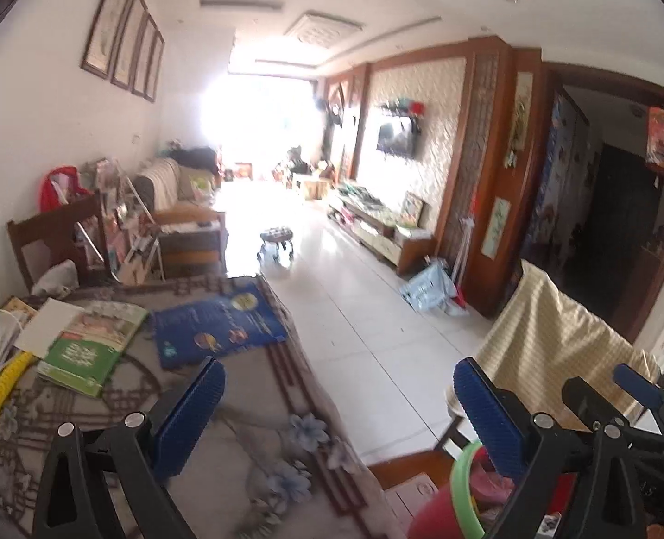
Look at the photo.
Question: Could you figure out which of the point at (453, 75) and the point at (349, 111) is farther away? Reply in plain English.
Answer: From the camera's viewpoint, the farther of the point at (453, 75) and the point at (349, 111) is the point at (349, 111).

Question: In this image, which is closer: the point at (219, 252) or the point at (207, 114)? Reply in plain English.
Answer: Depth-wise, of the point at (219, 252) and the point at (207, 114), the nearer is the point at (219, 252).

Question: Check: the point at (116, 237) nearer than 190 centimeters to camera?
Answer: yes

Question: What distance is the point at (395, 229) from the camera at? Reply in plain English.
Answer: The point at (395, 229) is at a depth of 275 centimeters.

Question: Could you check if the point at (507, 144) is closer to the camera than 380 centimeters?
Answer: yes

